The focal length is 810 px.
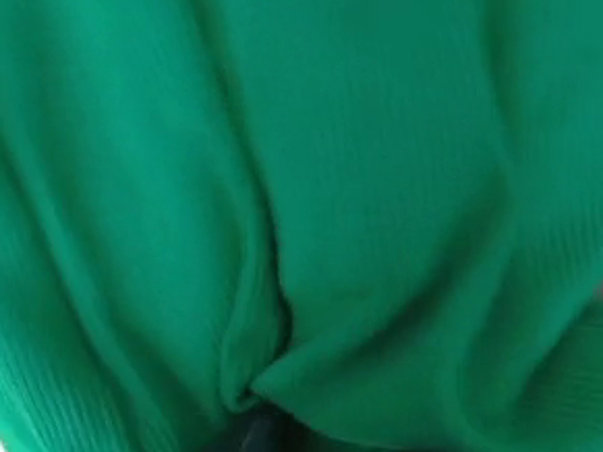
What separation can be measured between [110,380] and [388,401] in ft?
0.187

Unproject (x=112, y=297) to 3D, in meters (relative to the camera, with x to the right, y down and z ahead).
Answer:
(-0.035, 0.014, 0.152)

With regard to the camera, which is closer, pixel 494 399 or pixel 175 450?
pixel 494 399

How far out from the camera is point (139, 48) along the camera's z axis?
13.8 centimetres

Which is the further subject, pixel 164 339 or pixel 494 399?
pixel 164 339

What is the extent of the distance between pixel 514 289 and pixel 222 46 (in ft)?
0.200

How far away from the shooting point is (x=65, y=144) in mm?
148

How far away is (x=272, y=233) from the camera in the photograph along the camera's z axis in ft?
0.462

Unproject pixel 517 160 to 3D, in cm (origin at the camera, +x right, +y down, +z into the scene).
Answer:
(3.3, -1.0, 12.5)

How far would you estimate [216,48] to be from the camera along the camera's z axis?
0.137 m

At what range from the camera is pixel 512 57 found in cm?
12.3

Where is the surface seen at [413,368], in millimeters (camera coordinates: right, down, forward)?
(18, 23, 130)

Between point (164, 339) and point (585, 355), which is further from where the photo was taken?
point (164, 339)

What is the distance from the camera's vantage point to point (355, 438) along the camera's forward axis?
0.134 m

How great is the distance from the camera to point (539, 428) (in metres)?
0.127

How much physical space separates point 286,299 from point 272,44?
4.1cm

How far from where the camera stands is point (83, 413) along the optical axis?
15.6 centimetres

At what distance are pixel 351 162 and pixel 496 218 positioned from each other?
25 mm

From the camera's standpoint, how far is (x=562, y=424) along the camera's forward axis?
12.6 cm

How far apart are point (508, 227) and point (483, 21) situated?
0.101ft
